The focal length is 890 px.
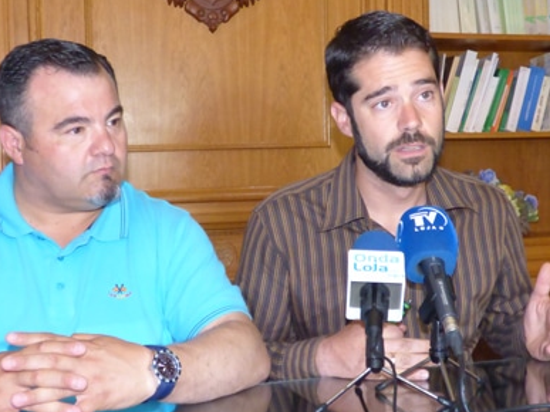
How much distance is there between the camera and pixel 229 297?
1541mm

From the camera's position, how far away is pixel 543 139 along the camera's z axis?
134 inches

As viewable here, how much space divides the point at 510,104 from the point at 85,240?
1965 mm

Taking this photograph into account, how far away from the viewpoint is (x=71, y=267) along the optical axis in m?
1.57

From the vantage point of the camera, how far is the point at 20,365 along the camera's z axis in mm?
1114

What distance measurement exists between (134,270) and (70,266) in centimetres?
11

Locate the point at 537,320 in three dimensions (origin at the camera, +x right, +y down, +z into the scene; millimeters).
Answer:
(440, 192, 1482)

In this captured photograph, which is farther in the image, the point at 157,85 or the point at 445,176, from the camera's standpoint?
the point at 157,85

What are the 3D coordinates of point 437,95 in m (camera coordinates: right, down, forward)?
(0.34, -0.23, 1.86)

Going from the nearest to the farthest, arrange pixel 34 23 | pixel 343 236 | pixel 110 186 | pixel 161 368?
pixel 161 368
pixel 110 186
pixel 343 236
pixel 34 23

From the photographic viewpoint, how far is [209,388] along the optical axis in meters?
1.27

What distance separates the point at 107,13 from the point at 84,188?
1274mm

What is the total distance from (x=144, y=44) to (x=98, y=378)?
176 centimetres

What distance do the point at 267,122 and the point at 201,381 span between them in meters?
1.65

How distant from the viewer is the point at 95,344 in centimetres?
118

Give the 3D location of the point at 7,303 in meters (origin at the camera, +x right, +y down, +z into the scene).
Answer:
(-0.45, 0.16, 1.50)

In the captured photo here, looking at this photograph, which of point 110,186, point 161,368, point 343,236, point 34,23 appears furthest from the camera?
point 34,23

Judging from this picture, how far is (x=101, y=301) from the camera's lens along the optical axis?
5.06 feet

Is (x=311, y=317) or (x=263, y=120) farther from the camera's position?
(x=263, y=120)

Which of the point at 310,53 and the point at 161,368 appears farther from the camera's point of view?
the point at 310,53

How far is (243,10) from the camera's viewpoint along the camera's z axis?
280 centimetres

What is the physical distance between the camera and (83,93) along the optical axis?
5.17 ft

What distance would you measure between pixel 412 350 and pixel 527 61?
226 centimetres
